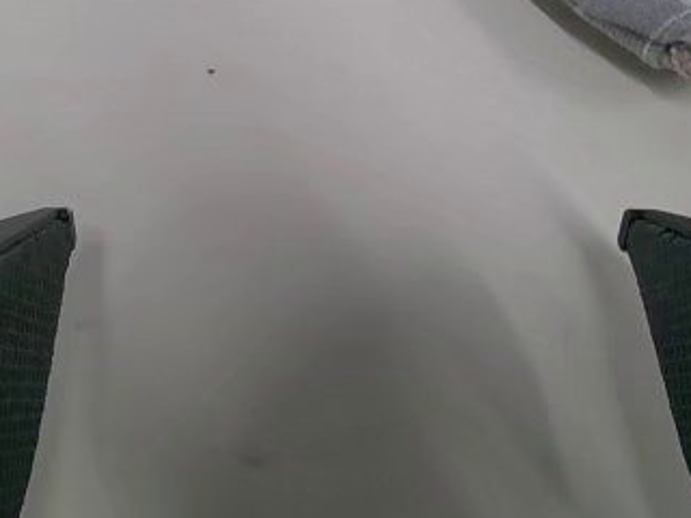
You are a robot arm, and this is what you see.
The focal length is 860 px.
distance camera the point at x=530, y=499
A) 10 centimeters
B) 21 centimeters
A
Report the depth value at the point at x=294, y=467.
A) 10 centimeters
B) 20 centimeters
A
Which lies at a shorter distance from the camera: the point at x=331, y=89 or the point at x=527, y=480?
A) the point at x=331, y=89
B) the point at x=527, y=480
B
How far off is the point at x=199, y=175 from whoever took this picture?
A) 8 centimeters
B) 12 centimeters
B
